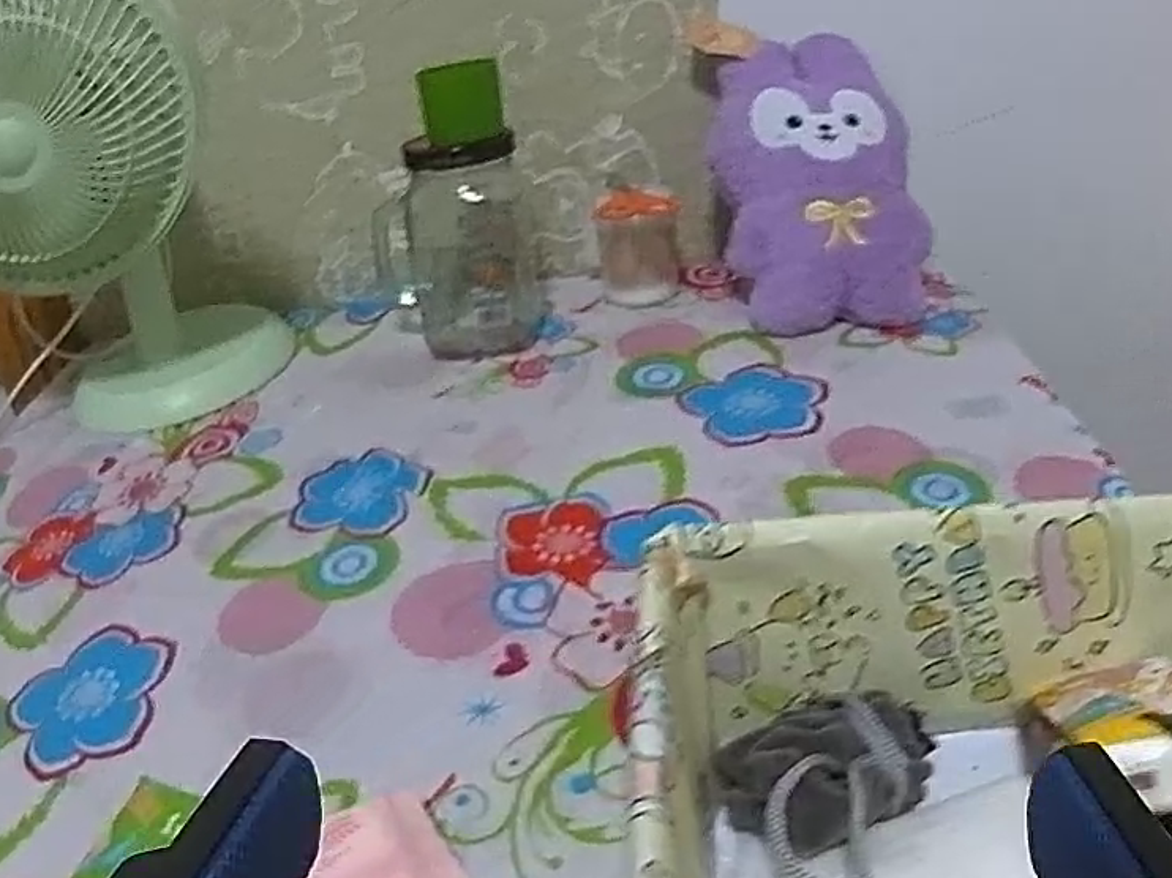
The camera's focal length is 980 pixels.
Dragging both straight at the camera, does the purple plush bunny @ (x=806, y=144) reach it before the mint-green desk fan @ (x=43, y=79)?
A. yes B. no
Answer: B. no
Which way should I push the purple plush bunny @ (x=806, y=144) to get it closer to the mint-green desk fan @ (x=43, y=79): right or left, from the camera's view?
A. left B. right
Answer: A. left
Does dragging the mint-green desk fan @ (x=43, y=79) leftward take it away from the middle of the image?
A. no B. yes
Answer: B. yes
